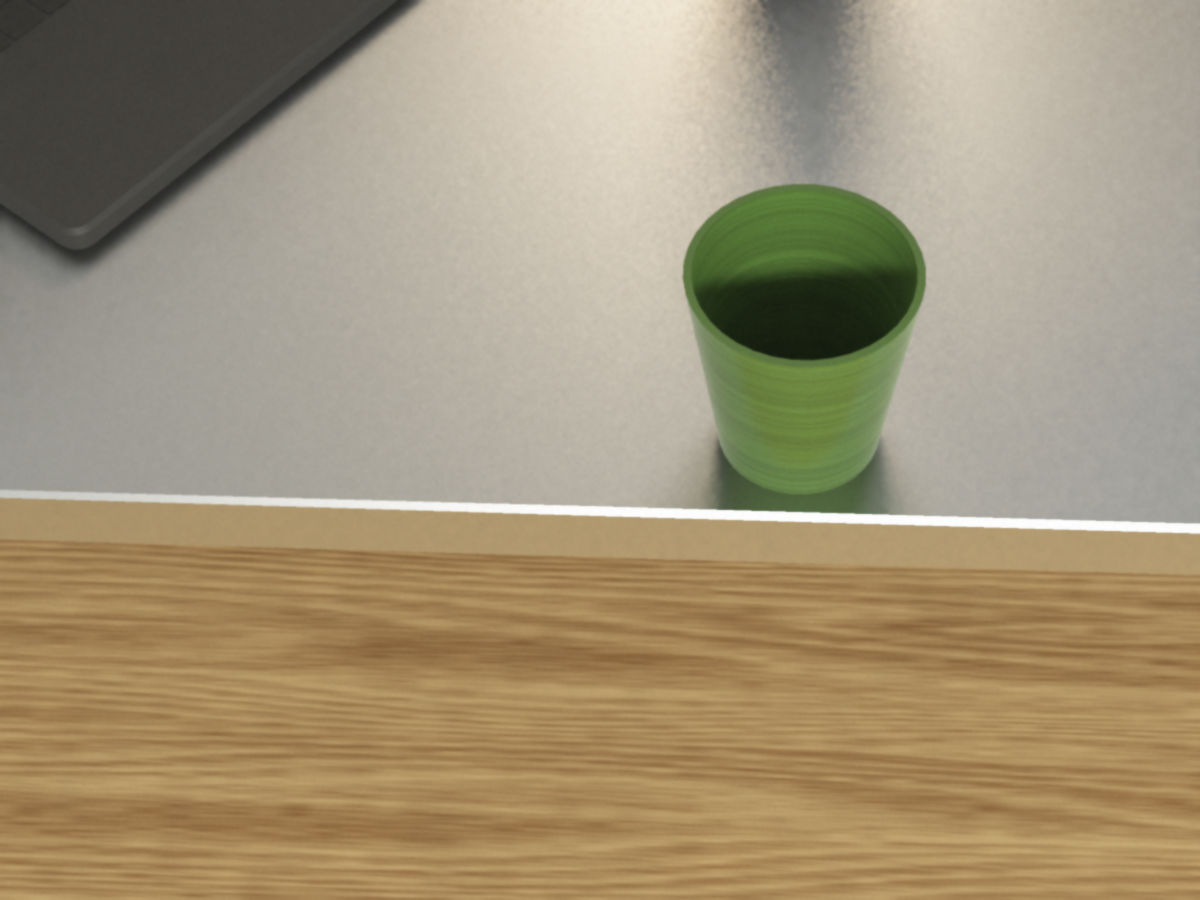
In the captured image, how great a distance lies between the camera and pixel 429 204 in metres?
1.27

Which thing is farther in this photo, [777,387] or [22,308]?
[22,308]

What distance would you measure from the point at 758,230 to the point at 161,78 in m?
0.28

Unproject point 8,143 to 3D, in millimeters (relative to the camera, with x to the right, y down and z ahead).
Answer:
(-233, -121, 1282)

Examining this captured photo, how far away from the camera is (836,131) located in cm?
129.1

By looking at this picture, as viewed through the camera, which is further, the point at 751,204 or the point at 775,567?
the point at 775,567

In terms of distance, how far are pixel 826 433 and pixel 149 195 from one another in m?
0.30

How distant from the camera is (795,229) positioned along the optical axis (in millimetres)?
1166

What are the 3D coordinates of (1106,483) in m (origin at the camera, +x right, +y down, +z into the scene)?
(0.184, 0.012, 1.180)

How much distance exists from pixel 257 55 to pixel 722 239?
253 millimetres

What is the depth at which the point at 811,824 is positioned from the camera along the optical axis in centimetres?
210.9

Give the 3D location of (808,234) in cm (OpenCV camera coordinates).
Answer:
(7.5, -7.7, 116.8)

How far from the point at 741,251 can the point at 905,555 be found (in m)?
0.13

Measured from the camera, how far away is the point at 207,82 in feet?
4.27

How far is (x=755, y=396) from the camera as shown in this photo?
1.13m

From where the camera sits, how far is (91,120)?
1289 millimetres

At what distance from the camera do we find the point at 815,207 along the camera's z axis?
1.16 metres

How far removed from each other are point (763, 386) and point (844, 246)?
0.249 ft

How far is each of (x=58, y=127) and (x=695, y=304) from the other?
307mm

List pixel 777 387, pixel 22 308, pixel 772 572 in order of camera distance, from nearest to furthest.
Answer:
1. pixel 777 387
2. pixel 22 308
3. pixel 772 572

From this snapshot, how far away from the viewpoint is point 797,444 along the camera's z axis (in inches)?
45.25

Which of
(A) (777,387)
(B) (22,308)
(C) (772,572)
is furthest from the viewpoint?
(C) (772,572)

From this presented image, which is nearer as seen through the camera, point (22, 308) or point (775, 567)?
point (22, 308)
